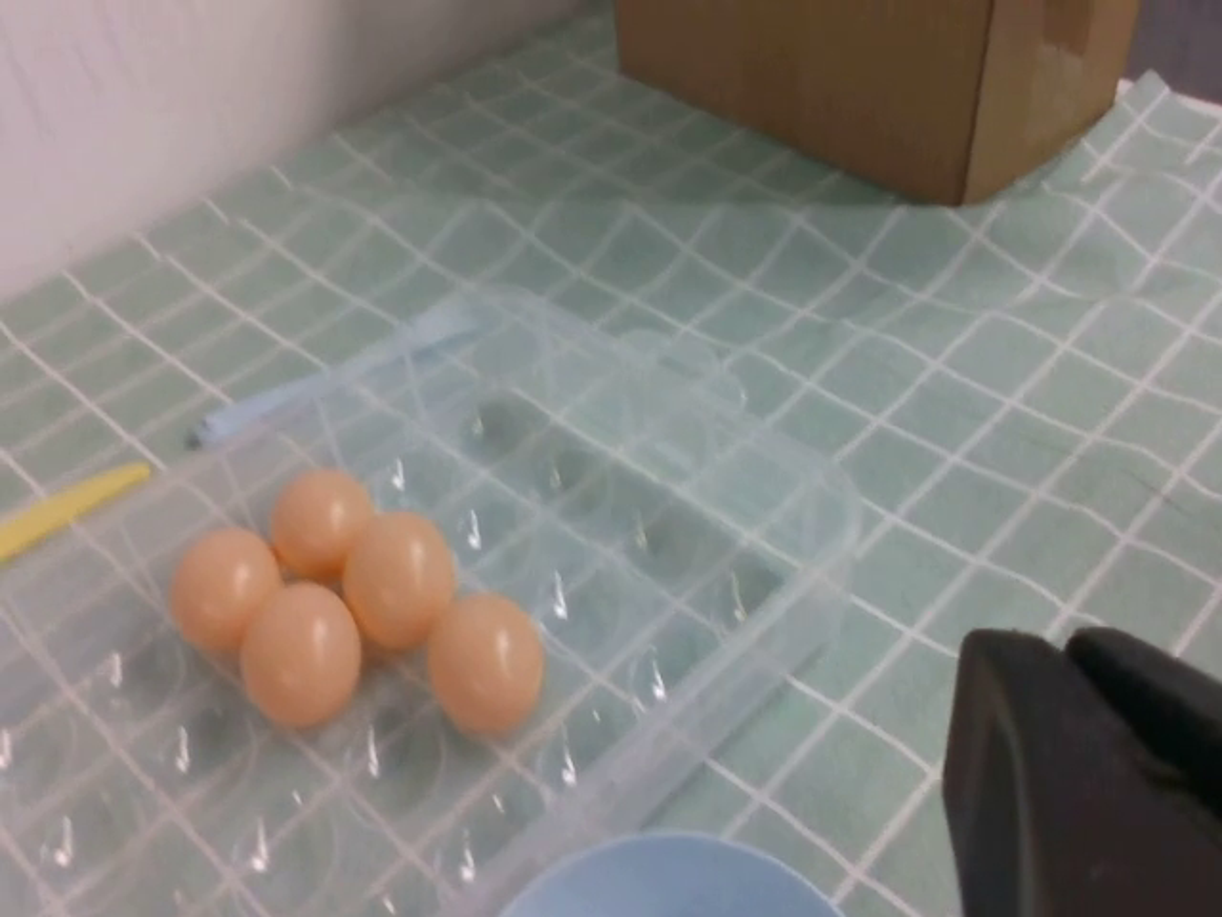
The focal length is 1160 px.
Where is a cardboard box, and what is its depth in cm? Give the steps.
Location: (858, 79)
Endpoints: (688, 102), (1112, 102)
Size in the image = 1112 - 688 = 424 px
Physical size ≈ 26.3 cm
Distance from the camera = focal length · physical size / size in the image = 1160 · 26.3 / 424 = 72.0 cm
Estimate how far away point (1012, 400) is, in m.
0.541
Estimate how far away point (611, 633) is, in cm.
46.1
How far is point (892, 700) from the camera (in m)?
0.428
